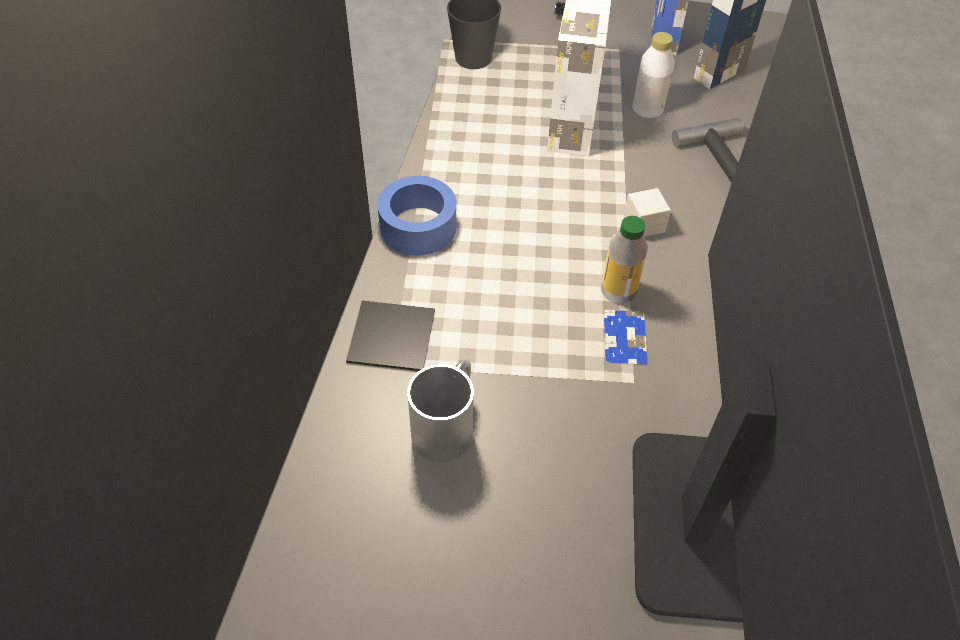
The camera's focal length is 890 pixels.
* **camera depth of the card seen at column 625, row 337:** 117 centimeters
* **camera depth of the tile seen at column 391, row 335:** 116 centimeters
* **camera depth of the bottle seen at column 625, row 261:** 113 centimeters
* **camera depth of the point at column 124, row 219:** 113 centimeters
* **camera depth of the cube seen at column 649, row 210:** 125 centimeters
